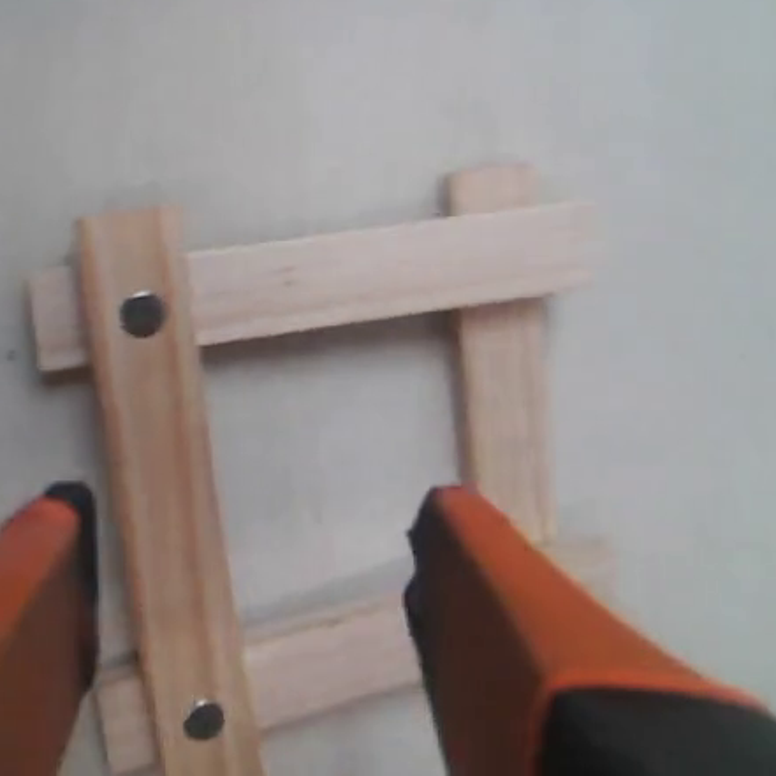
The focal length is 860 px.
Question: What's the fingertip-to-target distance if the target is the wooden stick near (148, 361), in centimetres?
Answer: roughly 4.1 centimeters

